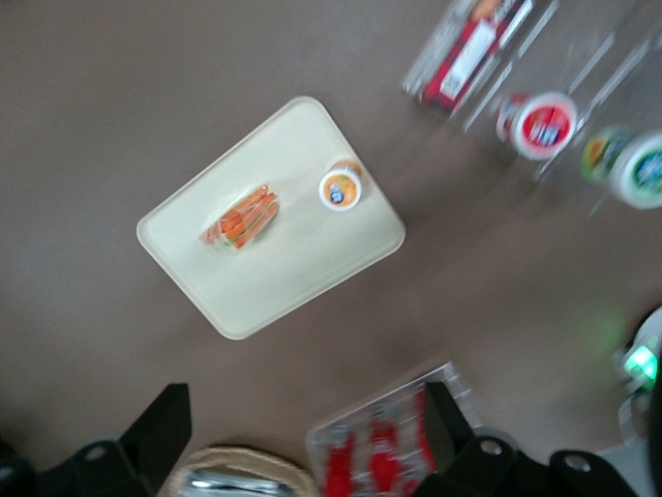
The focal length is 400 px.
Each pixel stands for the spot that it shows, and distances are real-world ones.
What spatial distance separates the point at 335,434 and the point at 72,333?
0.548 meters

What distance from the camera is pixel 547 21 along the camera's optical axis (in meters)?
0.485

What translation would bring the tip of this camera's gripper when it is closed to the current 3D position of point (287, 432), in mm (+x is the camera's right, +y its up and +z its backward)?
(-88, -318, -650)

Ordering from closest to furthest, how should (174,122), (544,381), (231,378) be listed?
(174,122), (544,381), (231,378)

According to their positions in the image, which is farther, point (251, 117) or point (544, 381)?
point (544, 381)

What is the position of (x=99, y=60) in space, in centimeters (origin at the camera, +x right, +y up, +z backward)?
(-33.7, 27.0, -56.4)

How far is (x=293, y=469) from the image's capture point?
830 millimetres

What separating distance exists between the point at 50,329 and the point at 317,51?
2.367ft

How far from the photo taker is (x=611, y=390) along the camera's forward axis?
68.0 cm

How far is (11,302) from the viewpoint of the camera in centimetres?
75.5

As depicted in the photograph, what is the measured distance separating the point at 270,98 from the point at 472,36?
27.7 cm

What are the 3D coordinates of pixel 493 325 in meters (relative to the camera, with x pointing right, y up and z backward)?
(0.262, -0.127, -0.658)

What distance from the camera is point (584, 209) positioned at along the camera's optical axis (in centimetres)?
57.0

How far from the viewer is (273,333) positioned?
0.714 metres

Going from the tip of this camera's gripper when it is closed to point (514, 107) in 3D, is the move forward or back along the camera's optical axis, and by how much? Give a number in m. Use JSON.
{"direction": "forward", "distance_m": 0.263}

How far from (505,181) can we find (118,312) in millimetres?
699

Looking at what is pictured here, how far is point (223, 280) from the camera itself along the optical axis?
0.680m

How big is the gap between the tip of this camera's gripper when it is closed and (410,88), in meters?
0.476

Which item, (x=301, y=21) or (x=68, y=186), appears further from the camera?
(x=68, y=186)

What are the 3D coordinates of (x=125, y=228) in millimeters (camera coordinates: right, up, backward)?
(-351, 35, -664)

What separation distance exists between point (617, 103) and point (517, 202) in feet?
0.558

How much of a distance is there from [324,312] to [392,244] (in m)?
0.170

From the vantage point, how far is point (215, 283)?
68.5 cm

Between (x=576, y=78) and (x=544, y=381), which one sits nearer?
(x=576, y=78)

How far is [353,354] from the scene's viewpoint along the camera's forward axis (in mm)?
712

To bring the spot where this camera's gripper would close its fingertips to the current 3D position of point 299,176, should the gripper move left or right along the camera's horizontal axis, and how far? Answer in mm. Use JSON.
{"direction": "left", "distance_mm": 44}

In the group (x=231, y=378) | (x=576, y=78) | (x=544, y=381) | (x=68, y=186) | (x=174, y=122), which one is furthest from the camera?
(x=231, y=378)
